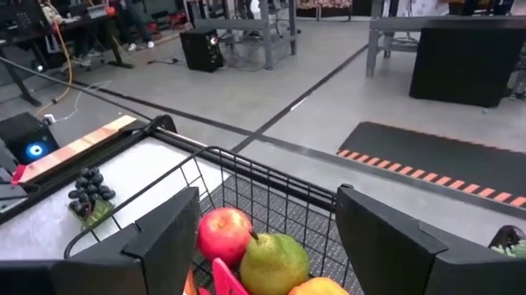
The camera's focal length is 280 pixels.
Question: Would the red apple located at 224,234 come within reach after the fingertips travel 20 cm straight toward it? True or false?
Answer: False

Question: Does the gripper overshoot the green pear-like fruit located at 273,261 with its fingertips when it advances 11 cm in its pointing direction? True or false?
Answer: False

